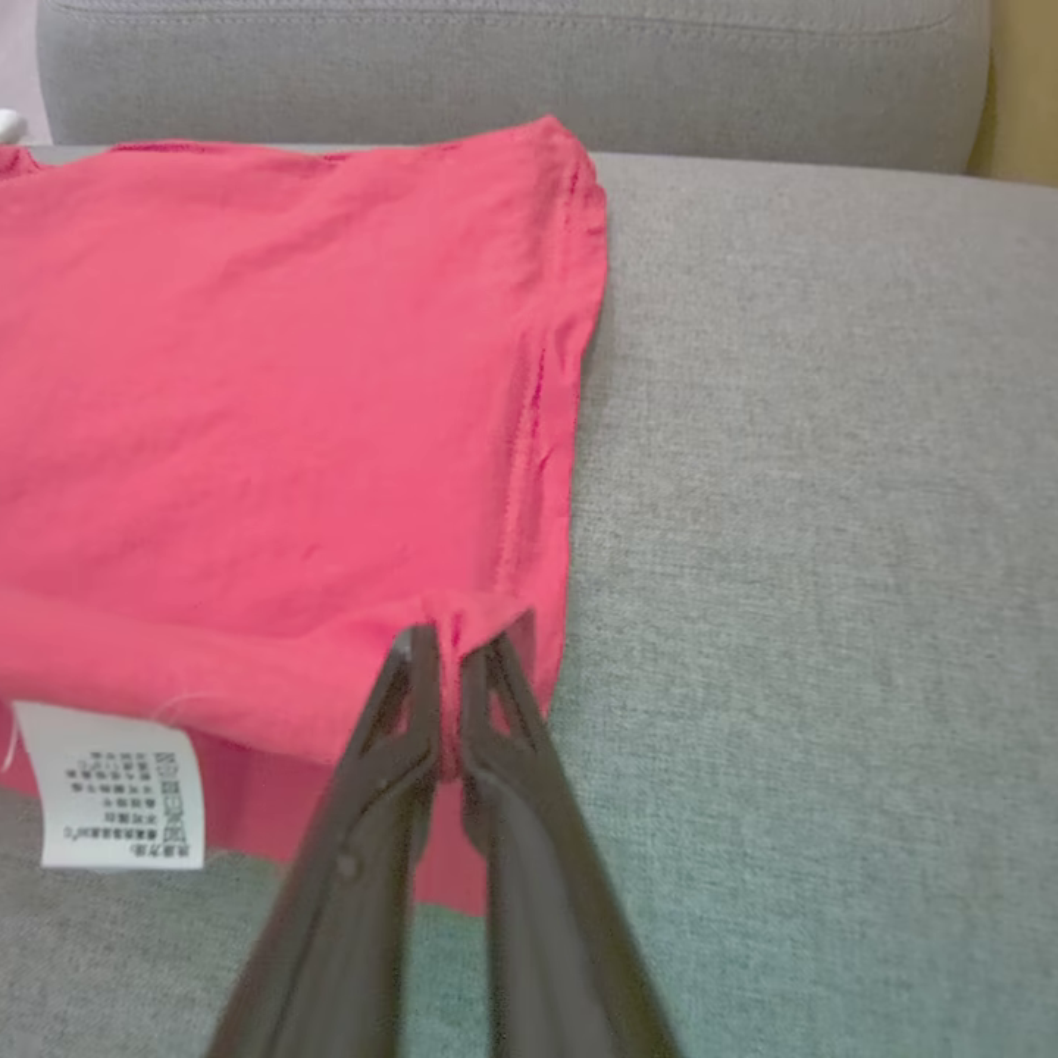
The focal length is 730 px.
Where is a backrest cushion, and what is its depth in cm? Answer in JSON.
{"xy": [513, 68], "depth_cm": 36.8}
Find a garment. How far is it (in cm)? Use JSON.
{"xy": [59, 398], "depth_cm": 20.5}
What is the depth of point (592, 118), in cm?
37.4
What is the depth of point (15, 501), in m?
0.19
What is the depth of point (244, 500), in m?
0.18
